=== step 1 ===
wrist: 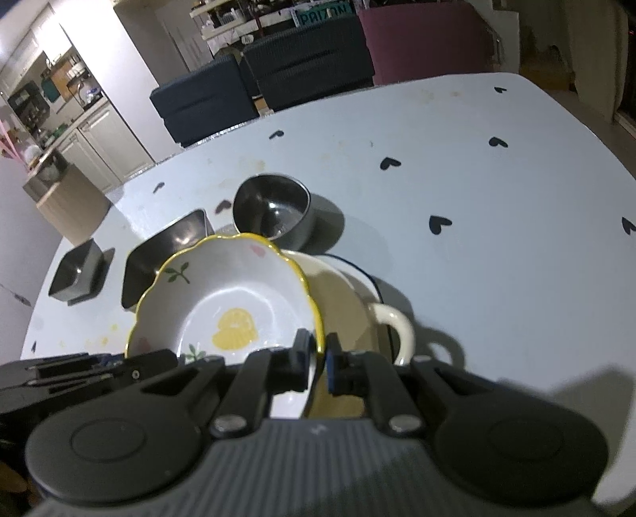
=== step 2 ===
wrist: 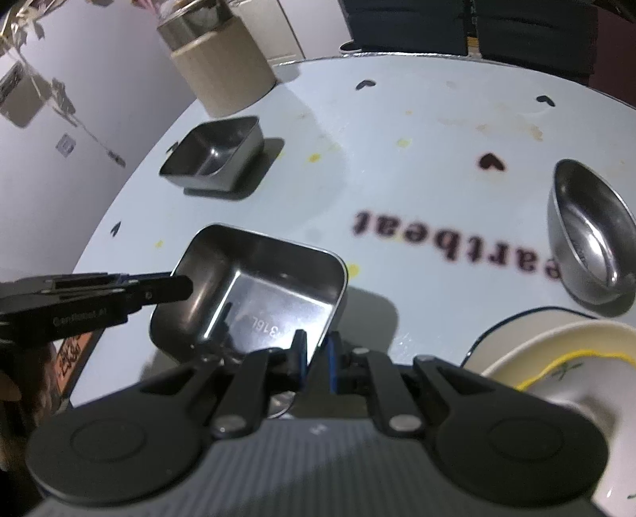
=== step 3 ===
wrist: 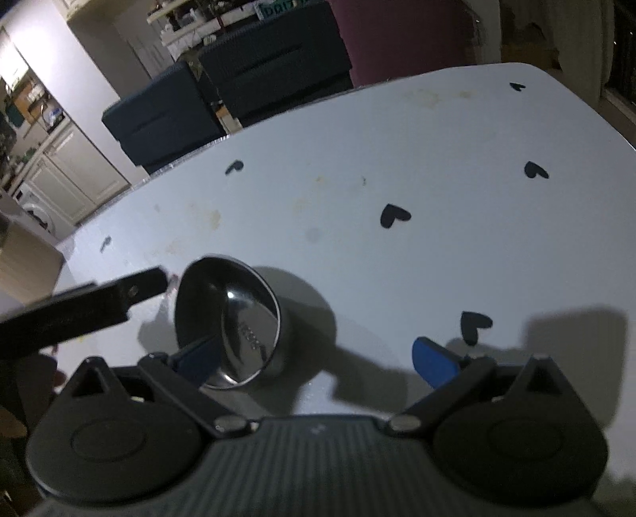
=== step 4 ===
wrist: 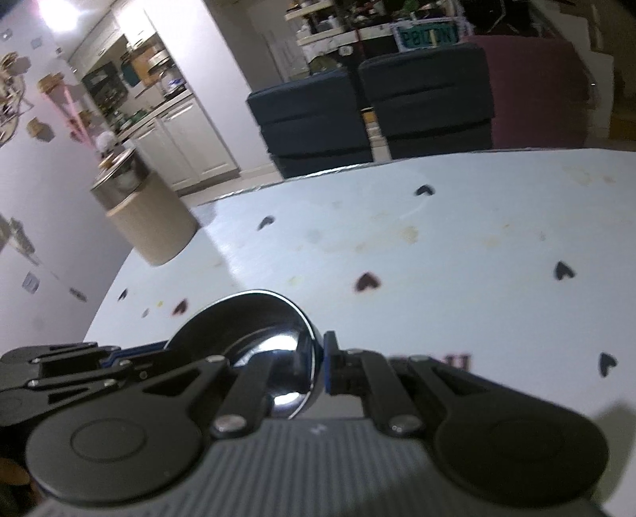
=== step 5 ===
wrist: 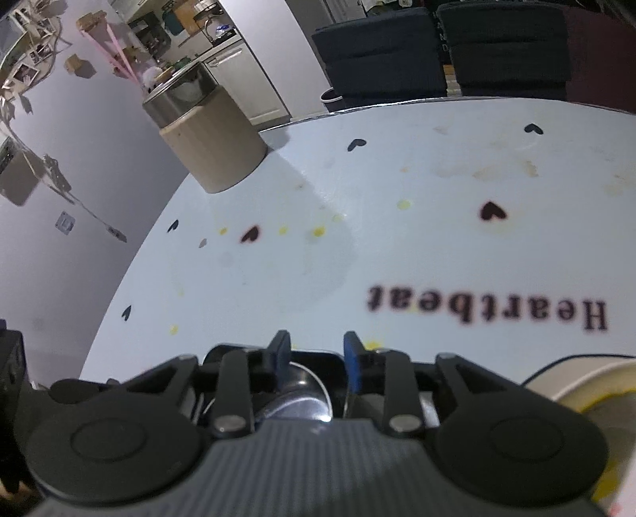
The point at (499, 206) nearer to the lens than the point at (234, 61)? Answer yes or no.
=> Yes.
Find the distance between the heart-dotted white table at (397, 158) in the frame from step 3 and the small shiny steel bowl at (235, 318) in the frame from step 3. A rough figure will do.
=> 221 mm.
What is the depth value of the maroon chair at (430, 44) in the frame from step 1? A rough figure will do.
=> 1277 mm.
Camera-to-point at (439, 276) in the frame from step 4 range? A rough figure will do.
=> 308 mm.
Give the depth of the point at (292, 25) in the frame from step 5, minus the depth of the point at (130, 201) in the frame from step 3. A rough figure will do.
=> 888 mm.
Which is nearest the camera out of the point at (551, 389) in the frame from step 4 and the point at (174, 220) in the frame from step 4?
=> The point at (551, 389) in the frame from step 4.
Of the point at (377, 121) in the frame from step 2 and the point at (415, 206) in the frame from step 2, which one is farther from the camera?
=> The point at (377, 121) in the frame from step 2.
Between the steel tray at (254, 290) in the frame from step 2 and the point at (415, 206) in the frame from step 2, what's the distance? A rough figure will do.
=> 165 mm.
